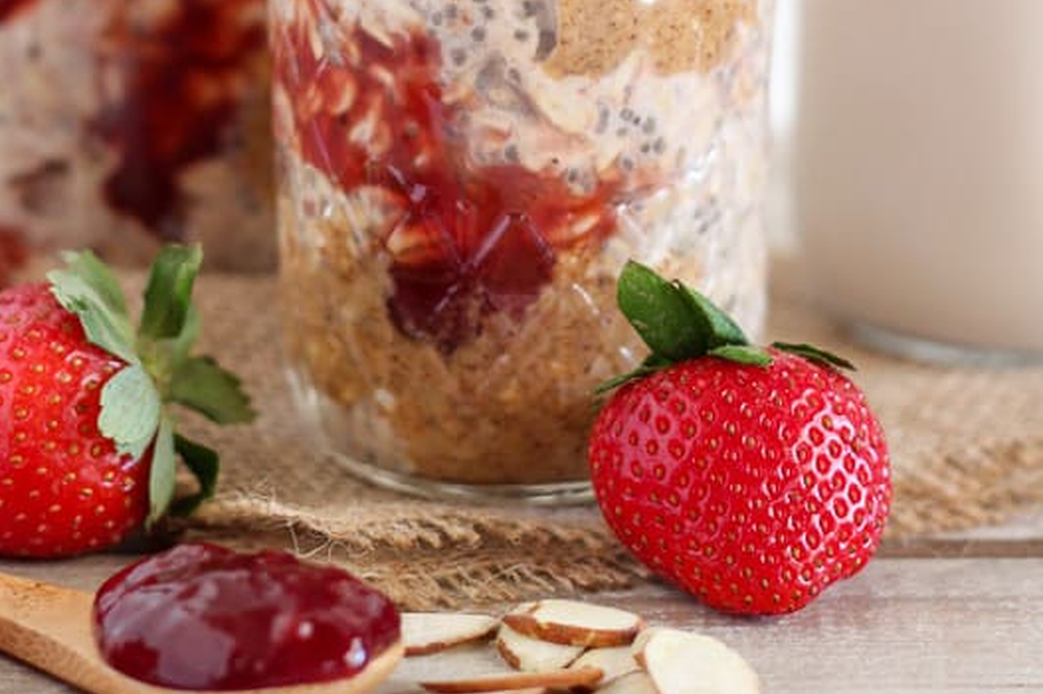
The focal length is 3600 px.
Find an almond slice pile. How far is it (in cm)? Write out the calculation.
Position in the image: (590, 673)
Endpoints: (424, 681), (760, 689)
Size in pixels = √((760 - 424)² + (689 - 681)²) = 336 px
True size ≈ 4.1 cm
Depth = focal length × true size / size in pixels = 3600 × 4.1 / 336 = 43.9 cm
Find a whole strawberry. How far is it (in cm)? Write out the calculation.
Position in the image: (737, 457)
Endpoints: (618, 287), (832, 580)
Size in pixels = √((832 - 618)² + (580 - 287)²) = 363 px
True size ≈ 4.6 cm
Depth = focal length × true size / size in pixels = 3600 × 4.6 / 363 = 45.6 cm
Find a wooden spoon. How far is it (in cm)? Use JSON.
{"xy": [84, 665], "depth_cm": 44.2}
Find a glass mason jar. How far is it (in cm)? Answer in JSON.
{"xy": [509, 78], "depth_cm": 47.1}
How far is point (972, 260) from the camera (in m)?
0.544
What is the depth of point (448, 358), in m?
0.486
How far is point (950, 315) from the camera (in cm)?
54.9
